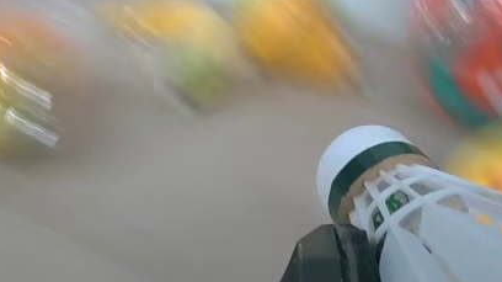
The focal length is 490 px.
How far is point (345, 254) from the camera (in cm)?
7.7
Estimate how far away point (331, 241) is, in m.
0.078
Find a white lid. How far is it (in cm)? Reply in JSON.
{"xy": [356, 139], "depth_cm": 11.6}
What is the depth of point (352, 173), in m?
0.109
